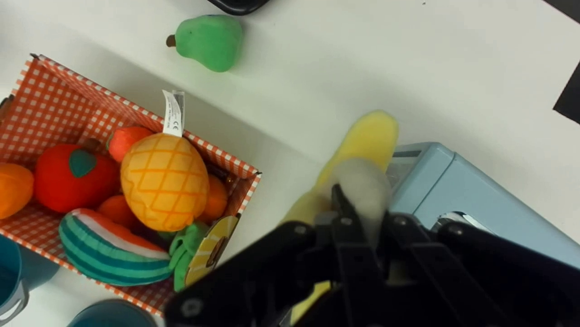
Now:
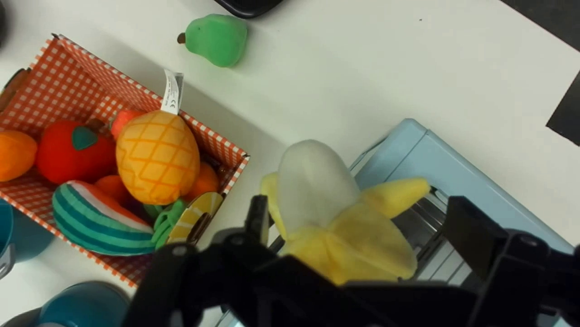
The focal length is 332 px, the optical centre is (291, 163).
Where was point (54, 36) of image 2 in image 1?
[34, 57]
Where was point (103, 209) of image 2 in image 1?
[116, 241]
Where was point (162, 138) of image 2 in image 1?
[170, 166]
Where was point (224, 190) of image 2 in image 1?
[239, 210]
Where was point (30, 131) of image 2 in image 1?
[22, 159]
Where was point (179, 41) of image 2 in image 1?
[168, 44]
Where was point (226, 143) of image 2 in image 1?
[236, 162]
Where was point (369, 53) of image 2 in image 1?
[372, 45]
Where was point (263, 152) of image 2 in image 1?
[269, 157]
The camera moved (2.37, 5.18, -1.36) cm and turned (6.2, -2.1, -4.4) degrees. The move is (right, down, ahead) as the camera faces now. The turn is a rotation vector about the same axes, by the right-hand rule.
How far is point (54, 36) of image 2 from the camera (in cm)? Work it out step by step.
In image 1: (34, 57)
Lens distortion: small
With the camera's turn undone = (34, 57) rotated by (-6.2, 2.1, 4.4) degrees = (67, 80)
Disparity in y = 80 - 36 = 44 px
Pixels from centre = 80 - 163 = -83 px
Depth = (focal length * move down - pixels from centre * move ahead) / disparity = (332 * 5.18 - (-83) * (-1.36)) / 44 = (1719.76 - 112.88) / 44 = 1606.88 / 44 = 36.5 cm
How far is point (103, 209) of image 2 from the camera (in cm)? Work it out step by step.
In image 1: (116, 241)
Lens distortion: small
With the camera's turn undone = (116, 241) rotated by (-6.2, 2.1, 4.4) degrees = (120, 265)
Disparity in y = 265 - 209 = 56 px
Pixels from centre = 265 - 163 = 102 px
Depth = (focal length * move down - pixels from centre * move ahead) / disparity = (332 * 5.18 - 102 * (-1.36)) / 56 = (1719.76 - (-138.72)) / 56 = 1858.48 / 56 = 33.2 cm
